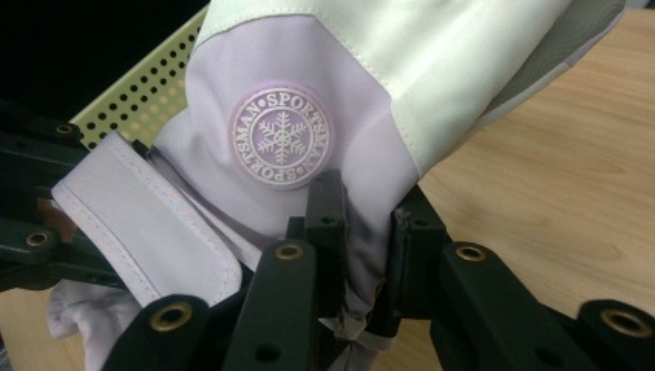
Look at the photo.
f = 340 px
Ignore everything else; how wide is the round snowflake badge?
approx. 27 millimetres

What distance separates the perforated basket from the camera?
approx. 387 millimetres

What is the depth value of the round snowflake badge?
approx. 90 millimetres

